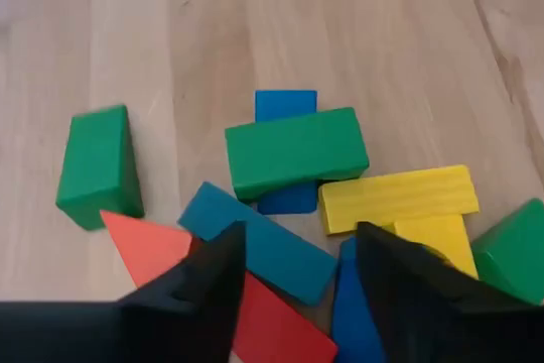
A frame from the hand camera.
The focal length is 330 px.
Tell me if the yellow block seen at <400, 197> is further right than the fingers. True or false? Answer: true
Quick one: lateral offset from the jaws to the teal-blue block seen at <260, 245>, in inches? Digits only. Positive means right. Answer: -0.6
Forward distance along the gripper's axis, fingertips to the green block seen at <296, 151>, in inches? Digits only. Answer: 1.6
Measure how far the green block seen at <296, 151> sits above or below the gripper's centerline in the wrist view. Measure in inches. Digits only. Positive means down. Answer: -0.8
According to the camera on the gripper, do we move up or down to point at the teal-blue block seen at <260, 245>? Answer: down
Tell me the along-axis distance from the gripper's tips to the yellow block seen at <400, 197>. Measure in inches. Digits only. Answer: 1.7
